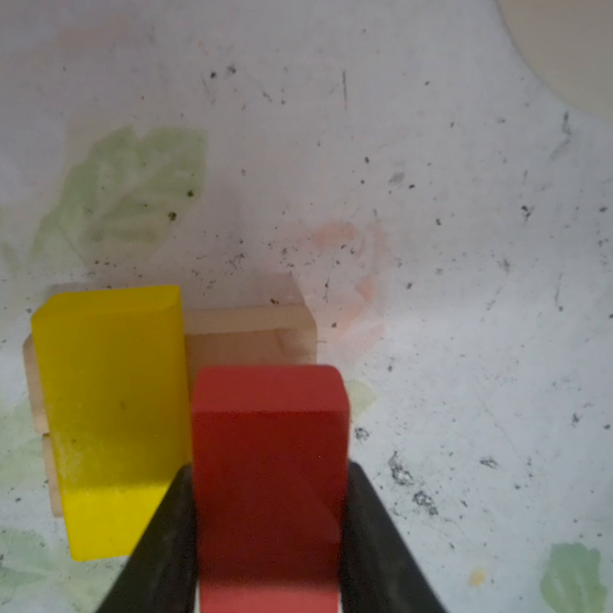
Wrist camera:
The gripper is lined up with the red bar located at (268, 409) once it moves 0 millimetres to the right and 29 millimetres up.
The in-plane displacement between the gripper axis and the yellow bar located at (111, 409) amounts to 35 millimetres to the left and 15 millimetres up.
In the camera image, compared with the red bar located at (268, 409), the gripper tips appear lower.
